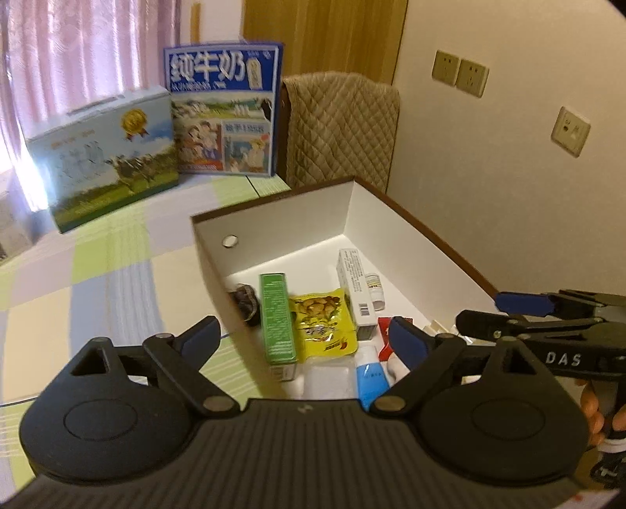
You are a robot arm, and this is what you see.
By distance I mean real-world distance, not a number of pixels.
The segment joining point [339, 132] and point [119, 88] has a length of 107cm.
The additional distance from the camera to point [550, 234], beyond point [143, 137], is 10cm.
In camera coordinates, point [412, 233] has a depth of 36cm.
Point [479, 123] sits 62cm from the camera.
